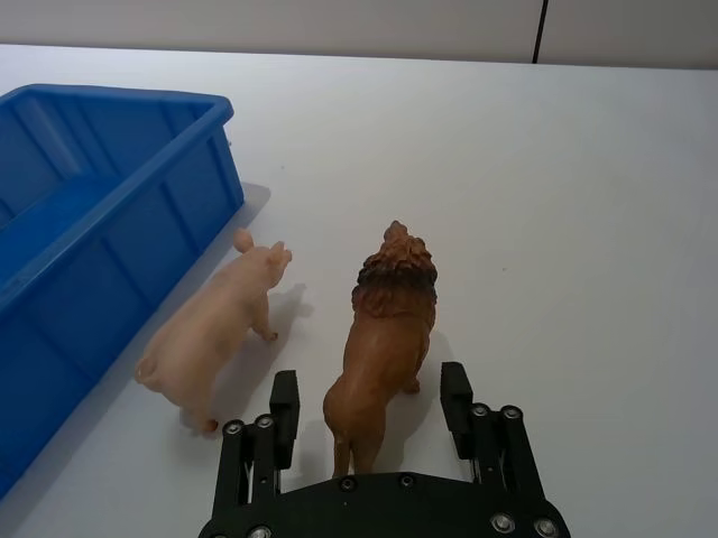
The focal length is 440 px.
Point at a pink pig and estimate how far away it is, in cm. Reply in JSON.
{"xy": [212, 336], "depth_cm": 17.9}
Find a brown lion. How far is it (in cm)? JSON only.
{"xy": [388, 324], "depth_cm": 16.8}
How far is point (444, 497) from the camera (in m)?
0.11
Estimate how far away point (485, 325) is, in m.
0.22
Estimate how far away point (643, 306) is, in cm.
22.2
